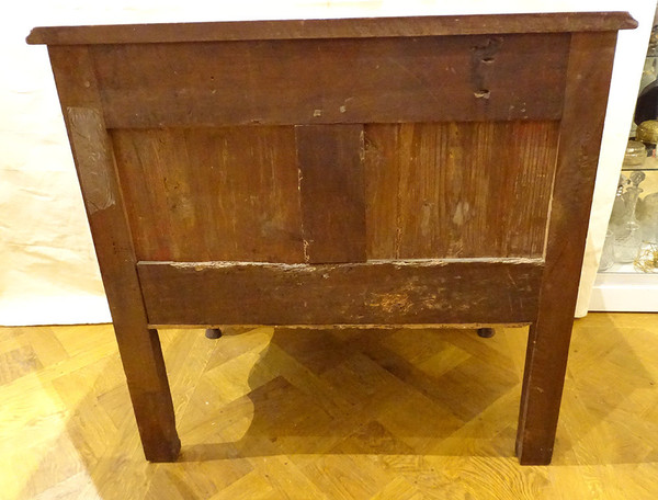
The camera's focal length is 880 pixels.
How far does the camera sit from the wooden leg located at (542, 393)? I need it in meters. 1.578 m
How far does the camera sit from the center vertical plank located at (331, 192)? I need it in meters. 1.417 m
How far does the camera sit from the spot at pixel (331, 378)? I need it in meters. 1.920 m
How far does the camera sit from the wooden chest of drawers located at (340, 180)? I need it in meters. 1.408 m
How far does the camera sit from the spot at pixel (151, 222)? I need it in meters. 1.480 m
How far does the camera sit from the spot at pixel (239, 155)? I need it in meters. 1.412 m
